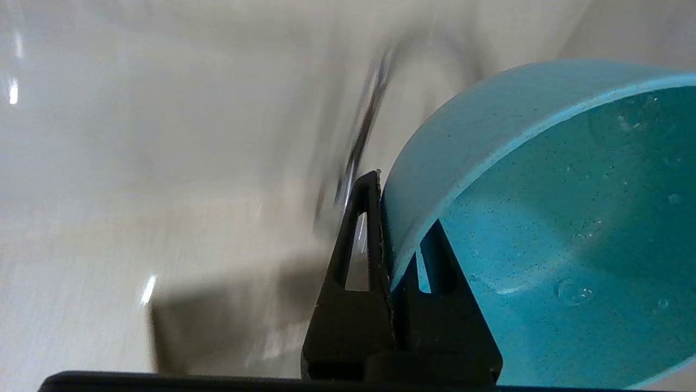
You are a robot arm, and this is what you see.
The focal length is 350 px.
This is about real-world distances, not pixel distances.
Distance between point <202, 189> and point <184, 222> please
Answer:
Approximately 2in.
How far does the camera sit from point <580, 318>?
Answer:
Approximately 6in.
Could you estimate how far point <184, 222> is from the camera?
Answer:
Approximately 18in.
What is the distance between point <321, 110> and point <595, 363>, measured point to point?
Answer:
Approximately 16in.
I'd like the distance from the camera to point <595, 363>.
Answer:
Approximately 6in.
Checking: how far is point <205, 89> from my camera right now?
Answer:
Approximately 15in.
